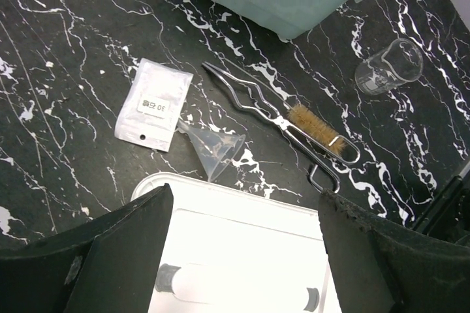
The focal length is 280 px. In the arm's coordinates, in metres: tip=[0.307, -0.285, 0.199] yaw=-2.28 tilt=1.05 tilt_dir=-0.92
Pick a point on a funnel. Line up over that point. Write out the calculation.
Funnel: pixel (217, 146)
Spot straight below the gripper: (191, 195)
Gap right in the image ≈ 0.028 m
Gap up in the image ≈ 0.057 m
Image right, in the arm's axes = (cos(yaw), sin(yaw)) = (cos(-2.28), sin(-2.28)) = (-0.651, -0.759)
Image up, in the arm's axes = (-sin(yaw), cos(yaw)) = (0.759, -0.651)
Move = gap right · image right + gap up · image up = 0.028 · (-0.651, -0.759) + 0.057 · (0.759, -0.651) = (0.025, -0.058) m
Target = tip + move = (0.307, -0.285) + (0.025, -0.058) = (0.332, -0.343) m
Length of the move = √(0.025² + (-0.058)²) = 0.063 m
Lined up already (within 0.02 m)? 0.063 ≥ 0.02, so no
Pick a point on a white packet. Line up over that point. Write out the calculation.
White packet: pixel (153, 104)
Spot straight below the gripper: (191, 195)
Gap right in the image ≈ -0.045 m
Gap up in the image ≈ 0.097 m
Image right, in the arm's axes = (cos(yaw), sin(yaw)) = (cos(-2.28), sin(-2.28)) = (-0.651, -0.759)
Image up, in the arm's axes = (-sin(yaw), cos(yaw)) = (0.759, -0.651)
Move = gap right · image right + gap up · image up = -0.045 · (-0.651, -0.759) + 0.097 · (0.759, -0.651) = (0.103, -0.029) m
Target = tip + move = (0.307, -0.285) + (0.103, -0.029) = (0.410, -0.314) m
Length of the move = √(0.103² + (-0.029)²) = 0.107 m
Lined up already (within 0.02 m)? 0.107 ≥ 0.02, so no
